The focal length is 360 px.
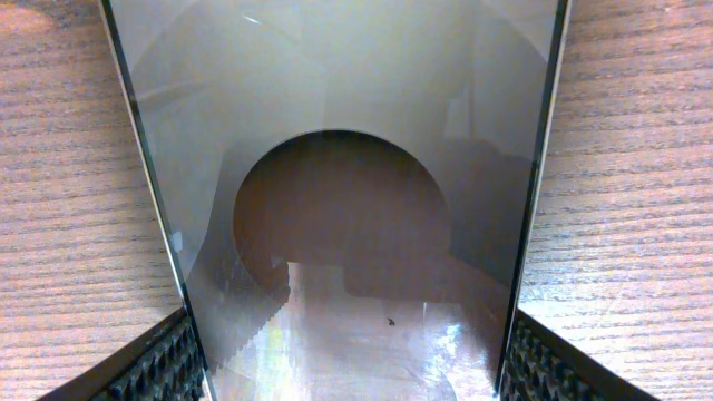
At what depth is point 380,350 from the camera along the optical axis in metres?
0.089

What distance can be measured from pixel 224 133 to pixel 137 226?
3.9cm

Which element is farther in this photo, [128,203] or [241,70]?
[128,203]

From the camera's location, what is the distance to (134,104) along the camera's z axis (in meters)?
0.068

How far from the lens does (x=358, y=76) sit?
0.213 feet

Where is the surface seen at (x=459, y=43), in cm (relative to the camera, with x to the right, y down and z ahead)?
(1.7, -2.7, 6.3)

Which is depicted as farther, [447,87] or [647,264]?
[647,264]

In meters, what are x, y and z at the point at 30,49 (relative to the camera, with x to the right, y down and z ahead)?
(-0.067, -0.031, 0.073)

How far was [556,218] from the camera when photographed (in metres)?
0.084

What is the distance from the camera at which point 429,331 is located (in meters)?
0.086

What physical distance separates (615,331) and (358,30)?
0.100 meters

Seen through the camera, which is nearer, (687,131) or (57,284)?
(687,131)

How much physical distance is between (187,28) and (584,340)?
0.118m

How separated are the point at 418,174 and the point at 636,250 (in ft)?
0.195

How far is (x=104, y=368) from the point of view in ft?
0.211

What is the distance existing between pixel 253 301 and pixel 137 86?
5.1 centimetres

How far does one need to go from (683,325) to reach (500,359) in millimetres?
52

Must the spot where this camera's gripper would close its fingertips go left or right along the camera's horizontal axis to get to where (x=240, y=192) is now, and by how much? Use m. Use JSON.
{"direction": "left", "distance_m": 0.023}

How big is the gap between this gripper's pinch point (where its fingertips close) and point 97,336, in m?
0.074

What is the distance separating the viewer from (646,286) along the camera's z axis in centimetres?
9.0

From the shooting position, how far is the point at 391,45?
6.3cm

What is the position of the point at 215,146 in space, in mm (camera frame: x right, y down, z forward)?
(-28, -11, 71)

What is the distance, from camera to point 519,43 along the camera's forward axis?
0.205ft

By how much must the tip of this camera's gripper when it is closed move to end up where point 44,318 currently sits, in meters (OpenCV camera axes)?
(-0.087, -0.001, 0.005)
